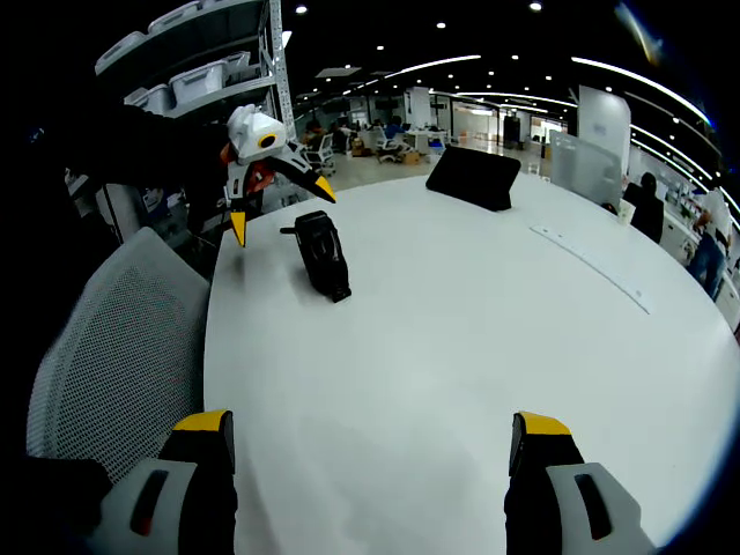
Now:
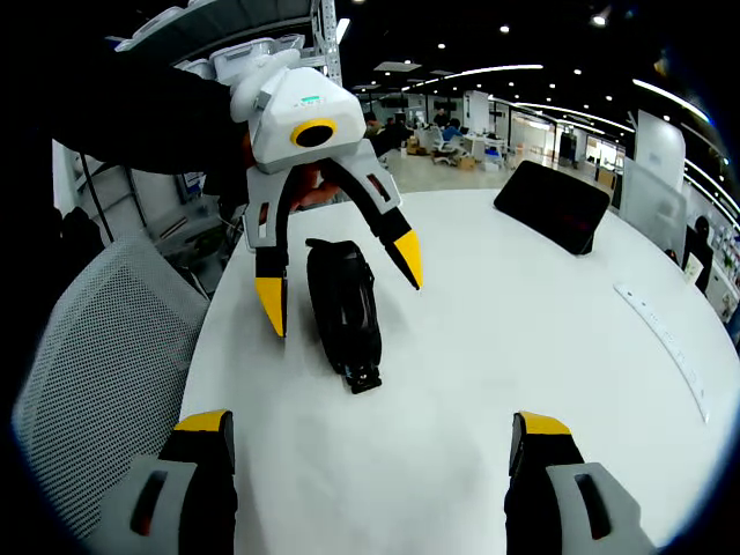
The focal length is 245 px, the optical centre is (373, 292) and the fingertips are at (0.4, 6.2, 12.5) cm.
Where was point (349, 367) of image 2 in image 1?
[332, 286]
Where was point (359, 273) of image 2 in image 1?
[328, 226]
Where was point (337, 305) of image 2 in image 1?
[318, 241]
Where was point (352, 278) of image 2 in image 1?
[323, 228]
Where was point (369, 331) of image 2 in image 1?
[339, 260]
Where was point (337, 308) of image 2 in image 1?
[318, 243]
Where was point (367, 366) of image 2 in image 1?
[341, 283]
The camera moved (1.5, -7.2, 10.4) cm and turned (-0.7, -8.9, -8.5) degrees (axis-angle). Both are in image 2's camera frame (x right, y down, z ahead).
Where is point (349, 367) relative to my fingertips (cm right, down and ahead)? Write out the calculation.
In image 1: (332, 286)
Lens distortion: small
Without the rotation = (332, 286) rotated by (0.7, 8.9, 8.5) degrees = (372, 280)
Shift in y = 280 − 367 = -87 px
Pixels from centre = 280 − 292 = -12 px
Depth = (focal length × move down − pixels from centre × move ahead) / shift = (245 × (-7.2) − (-12) × 10.4) / (-87) = (-1764 − (-124.8)) / (-87) = -1639.2 / (-87) = 18.8 cm
Right of the camera = (x − centre x) × depth / focal length = (349 − 373) × 18.8 / 245 = -1.8 cm
Down from the camera = (y − centre y) × depth / focal length = (367 − 292) × 18.8 / 245 = 5.8 cm
Offset = (right, down, depth) − fingertips = (-1.8, 5.8, 18.8) − (0.4, 6.2, 12.5) = (-2.2, -0.4, 6.3) cm
Would closing now pinch that exact spot? no
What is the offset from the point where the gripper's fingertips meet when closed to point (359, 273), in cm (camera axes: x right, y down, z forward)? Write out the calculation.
In image 1: (328, 226)
Lens distortion: too large to triangulate
Depth by eye ≈ 18.3 cm
Right of the camera = (x − centre x) × depth / focal length = (359 − 373) × 18.3 / 245 = -1.0 cm
Down from the camera = (y − centre y) × depth / focal length = (273 − 292) × 18.3 / 245 = -1.4 cm
Offset = (right, down, depth) − fingertips = (-1.0, -1.4, 18.3) − (0.4, 6.2, 12.5) = (-1.4, -7.6, 5.8) cm
Would closing now pinch that exact spot? no
